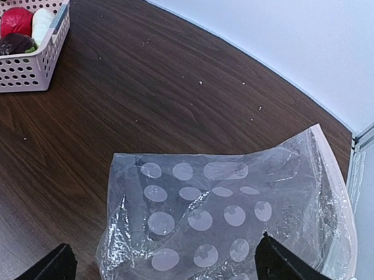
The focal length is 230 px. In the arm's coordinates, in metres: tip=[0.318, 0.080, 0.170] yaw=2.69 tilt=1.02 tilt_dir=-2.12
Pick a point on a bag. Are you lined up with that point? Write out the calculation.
Bag: at (213, 221)
Going straight down, the gripper lands at: (145, 262)
Offset right in the image ≈ 0.071 m
Offset up in the image ≈ 0.042 m
Image right, in the arm's axes = (cos(yaw), sin(yaw)) = (cos(2.69), sin(2.69)) = (-0.900, 0.436)
Image up, in the arm's axes = (-sin(yaw), cos(yaw)) = (-0.436, -0.900)
Move = offset right × image right + offset up × image up = 0.071 × (-0.900, 0.436) + 0.042 × (-0.436, -0.900) = (-0.082, -0.007) m
Goal = tip + move = (0.318, 0.080) + (-0.082, -0.007) = (0.236, 0.073) m
Distance to move = √((-0.082)² + (-0.007)²) = 0.082 m
Lined up (within 0.02 m)? 0.082 ≥ 0.02, so no
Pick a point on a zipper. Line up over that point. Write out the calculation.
Zipper: at (342, 201)
Going straight down, the gripper lands at: (145, 262)
Offset right in the image ≈ 0.257 m
Offset up in the image ≈ 0.047 m
Image right, in the arm's axes = (cos(yaw), sin(yaw)) = (cos(2.69), sin(2.69)) = (-0.900, 0.436)
Image up, in the arm's axes = (-sin(yaw), cos(yaw)) = (-0.436, -0.900)
Move = offset right × image right + offset up × image up = 0.257 × (-0.900, 0.436) + 0.047 × (-0.436, -0.900) = (-0.252, 0.070) m
Goal = tip + move = (0.318, 0.080) + (-0.252, 0.070) = (0.066, 0.150) m
Distance to move = √((-0.252)² + 0.070²) = 0.262 m
Already lined up (within 0.02 m)? 0.262 ≥ 0.02, so no
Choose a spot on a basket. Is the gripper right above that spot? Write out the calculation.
Basket: at (4, 72)
Going straight down, the gripper lands at: (145, 262)
Offset right in the image ≈ -0.222 m
Offset up in the image ≈ 0.222 m
Image right, in the arm's axes = (cos(yaw), sin(yaw)) = (cos(2.69), sin(2.69)) = (-0.900, 0.436)
Image up, in the arm's axes = (-sin(yaw), cos(yaw)) = (-0.436, -0.900)
Move = offset right × image right + offset up × image up = -0.222 × (-0.900, 0.436) + 0.222 × (-0.436, -0.900) = (0.103, -0.297) m
Goal = tip + move = (0.318, 0.080) + (0.103, -0.297) = (0.421, -0.217) m
Distance to move = √(0.103² + (-0.297)²) = 0.314 m
Lined up (within 0.02 m)? 0.314 ≥ 0.02, so no
